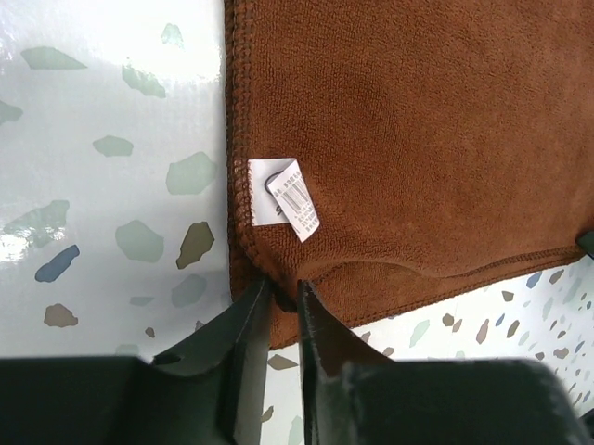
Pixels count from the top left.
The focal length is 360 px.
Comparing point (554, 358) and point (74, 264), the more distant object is point (554, 358).
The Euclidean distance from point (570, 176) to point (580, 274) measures 12.0 centimetres.
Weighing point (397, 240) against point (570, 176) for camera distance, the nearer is point (397, 240).
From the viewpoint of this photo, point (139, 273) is 13.5 centimetres away.
